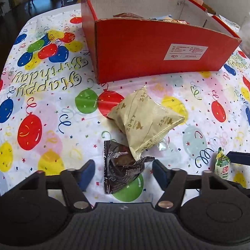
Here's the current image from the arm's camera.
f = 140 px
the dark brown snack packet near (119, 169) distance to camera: 13.8 centimetres
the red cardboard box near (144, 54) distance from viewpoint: 17.8 centimetres
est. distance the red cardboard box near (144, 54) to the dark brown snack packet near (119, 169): 14.9 centimetres
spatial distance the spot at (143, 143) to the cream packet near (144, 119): 2.4 centimetres
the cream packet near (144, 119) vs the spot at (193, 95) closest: the cream packet near (144, 119)
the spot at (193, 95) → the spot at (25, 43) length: 39.4 centimetres
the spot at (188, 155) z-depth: 18.4 centimetres
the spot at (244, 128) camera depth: 21.7 centimetres
